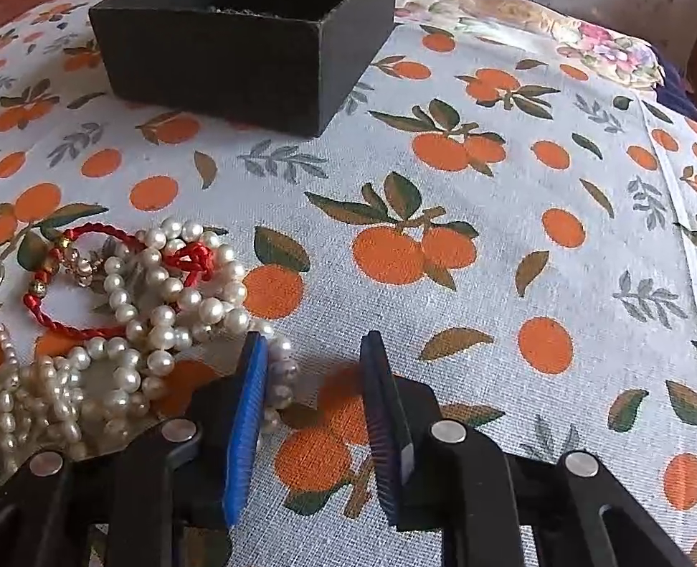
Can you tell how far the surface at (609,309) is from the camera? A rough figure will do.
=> Its depth is about 15 centimetres.
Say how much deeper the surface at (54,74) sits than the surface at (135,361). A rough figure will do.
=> 11 centimetres more distance.
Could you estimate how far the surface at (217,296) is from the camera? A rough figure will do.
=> It's about 13 centimetres away.
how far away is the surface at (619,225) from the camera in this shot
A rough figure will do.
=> Close to 17 centimetres.
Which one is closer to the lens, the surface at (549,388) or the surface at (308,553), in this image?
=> That would be the surface at (308,553).
